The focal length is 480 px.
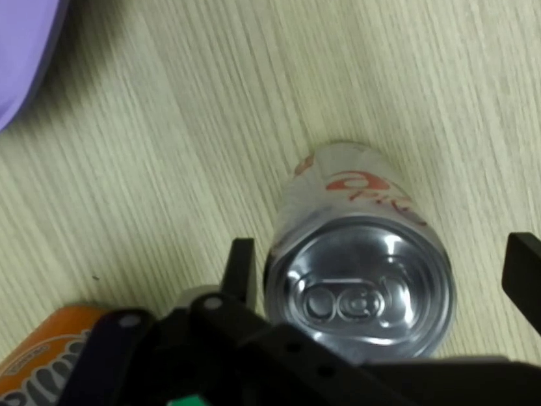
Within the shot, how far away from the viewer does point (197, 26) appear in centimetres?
22.1

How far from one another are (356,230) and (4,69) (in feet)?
0.637

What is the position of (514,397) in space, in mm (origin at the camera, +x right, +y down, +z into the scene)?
(44, 35, 84)

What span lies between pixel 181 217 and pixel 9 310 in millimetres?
116

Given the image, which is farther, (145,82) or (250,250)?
(145,82)

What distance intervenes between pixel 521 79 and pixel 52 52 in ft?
0.676

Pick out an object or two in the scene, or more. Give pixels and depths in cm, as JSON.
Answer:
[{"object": "Diet Coke can", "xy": [356, 258], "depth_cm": 13.0}]

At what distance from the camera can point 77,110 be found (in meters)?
0.237

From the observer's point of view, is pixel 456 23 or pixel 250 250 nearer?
pixel 250 250

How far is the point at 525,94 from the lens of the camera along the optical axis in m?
0.212

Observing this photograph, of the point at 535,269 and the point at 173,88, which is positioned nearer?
the point at 535,269

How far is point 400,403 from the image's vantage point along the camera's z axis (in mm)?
73

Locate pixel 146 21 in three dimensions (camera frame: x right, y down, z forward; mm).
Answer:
(-57, -83, 222)

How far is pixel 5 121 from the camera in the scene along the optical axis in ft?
0.684

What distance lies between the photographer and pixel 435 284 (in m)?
0.130

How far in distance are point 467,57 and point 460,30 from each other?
1.2cm

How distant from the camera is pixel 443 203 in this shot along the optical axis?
0.231m

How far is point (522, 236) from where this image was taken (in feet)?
0.484
